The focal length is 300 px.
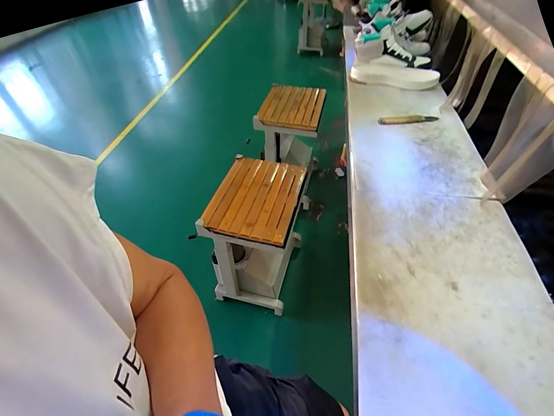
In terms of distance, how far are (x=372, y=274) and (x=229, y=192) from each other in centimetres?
67.7

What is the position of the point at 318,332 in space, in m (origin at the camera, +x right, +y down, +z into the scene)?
(0.167, 0.504, 1.202)

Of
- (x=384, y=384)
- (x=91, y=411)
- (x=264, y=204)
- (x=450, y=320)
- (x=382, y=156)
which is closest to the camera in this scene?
(x=91, y=411)

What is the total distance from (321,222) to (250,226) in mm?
727

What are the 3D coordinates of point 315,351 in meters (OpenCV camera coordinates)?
(0.157, 0.586, 1.207)

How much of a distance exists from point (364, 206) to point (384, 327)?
0.242 meters

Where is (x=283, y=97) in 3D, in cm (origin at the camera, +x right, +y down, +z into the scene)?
(3.3, -54.0, 144.2)

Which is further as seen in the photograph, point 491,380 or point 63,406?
point 491,380

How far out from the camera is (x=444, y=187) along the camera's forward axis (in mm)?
650

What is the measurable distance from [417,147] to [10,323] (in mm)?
796

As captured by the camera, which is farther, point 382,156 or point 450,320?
point 382,156

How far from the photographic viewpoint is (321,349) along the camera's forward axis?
1.203 meters

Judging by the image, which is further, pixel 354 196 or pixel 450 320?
pixel 354 196

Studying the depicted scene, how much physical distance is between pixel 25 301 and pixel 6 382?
4.6 cm

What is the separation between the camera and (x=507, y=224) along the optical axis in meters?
0.556

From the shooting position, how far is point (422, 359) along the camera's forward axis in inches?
16.10

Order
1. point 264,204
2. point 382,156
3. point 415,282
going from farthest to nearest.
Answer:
point 264,204 → point 382,156 → point 415,282

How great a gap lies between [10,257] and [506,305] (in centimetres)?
59.9

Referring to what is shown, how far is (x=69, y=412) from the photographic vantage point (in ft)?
0.655

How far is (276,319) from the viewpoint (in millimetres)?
1226

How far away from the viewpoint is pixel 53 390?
0.193 m

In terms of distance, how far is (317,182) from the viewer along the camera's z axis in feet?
6.287

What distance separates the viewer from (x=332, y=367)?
3.884ft
